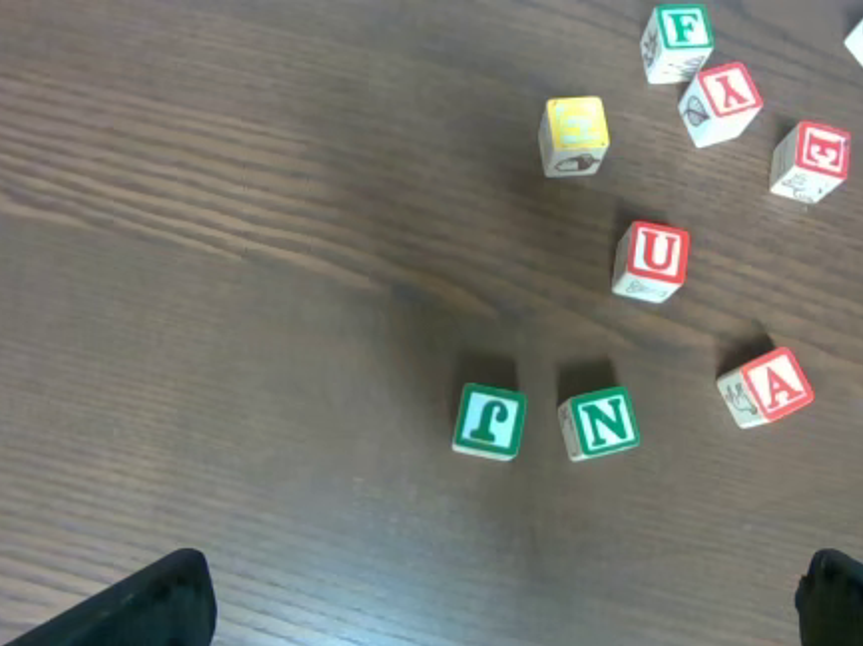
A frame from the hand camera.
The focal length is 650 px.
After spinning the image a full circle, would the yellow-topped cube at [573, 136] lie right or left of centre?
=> Right
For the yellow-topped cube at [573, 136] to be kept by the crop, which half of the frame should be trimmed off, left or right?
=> Left
